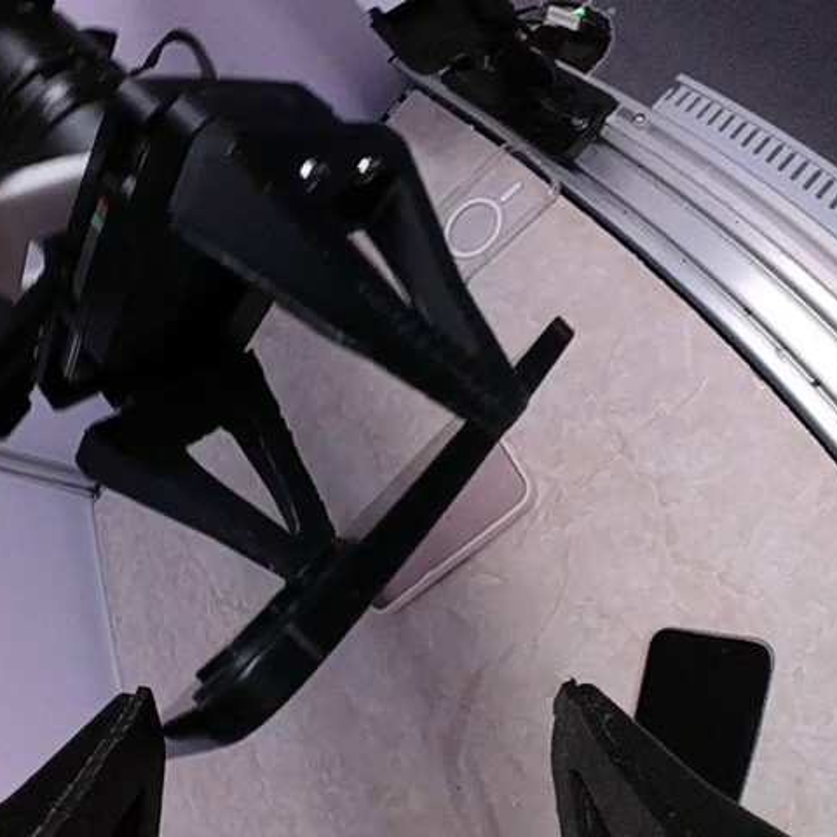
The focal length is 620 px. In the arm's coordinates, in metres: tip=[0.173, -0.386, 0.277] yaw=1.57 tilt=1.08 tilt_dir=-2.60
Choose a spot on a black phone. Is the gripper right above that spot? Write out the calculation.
Black phone: at (703, 693)
Spot straight below the gripper: (354, 724)
Offset right in the image ≈ -0.004 m
Offset up in the image ≈ -0.022 m, after correcting for the viewing angle (in raw pixels, the point is above the landing spot)
Image right, in the arm's axes = (cos(yaw), sin(yaw)) = (cos(1.57), sin(1.57)) = (0.001, 1.000)
Image up, in the arm's axes = (-sin(yaw), cos(yaw)) = (-1.000, 0.001)
Move = offset right × image right + offset up × image up = -0.004 × (0.001, 1.000) + (-0.022) × (-1.000, 0.001) = (0.022, -0.004) m
Target = tip + move = (0.173, -0.386) + (0.022, -0.004) = (0.195, -0.390) m
Distance to move = √(0.022² + (-0.004)²) = 0.022 m
Lined up (within 0.02 m)? 0.022 ≥ 0.02, so no
